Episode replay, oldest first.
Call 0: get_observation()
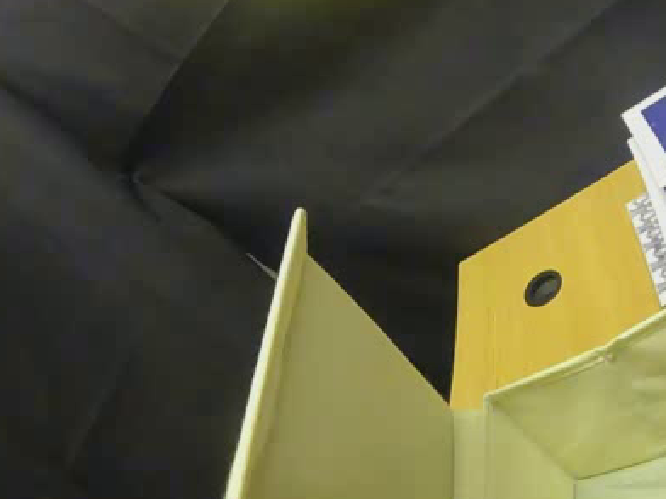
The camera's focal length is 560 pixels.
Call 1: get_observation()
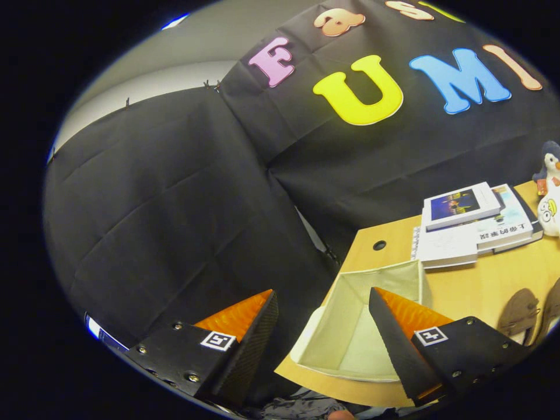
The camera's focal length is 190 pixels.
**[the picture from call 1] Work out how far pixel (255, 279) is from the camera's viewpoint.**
0.815 m

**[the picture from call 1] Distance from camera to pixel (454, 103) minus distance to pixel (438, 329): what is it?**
0.298 m

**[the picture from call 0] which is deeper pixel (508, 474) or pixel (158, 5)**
Pixel (158, 5)

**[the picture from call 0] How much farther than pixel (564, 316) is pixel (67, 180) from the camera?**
0.220 m

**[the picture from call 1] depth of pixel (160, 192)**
0.650 m

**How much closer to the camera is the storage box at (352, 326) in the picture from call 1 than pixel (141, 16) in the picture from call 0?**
0.387 m

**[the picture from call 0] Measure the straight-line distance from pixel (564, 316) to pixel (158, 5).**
0.730 m

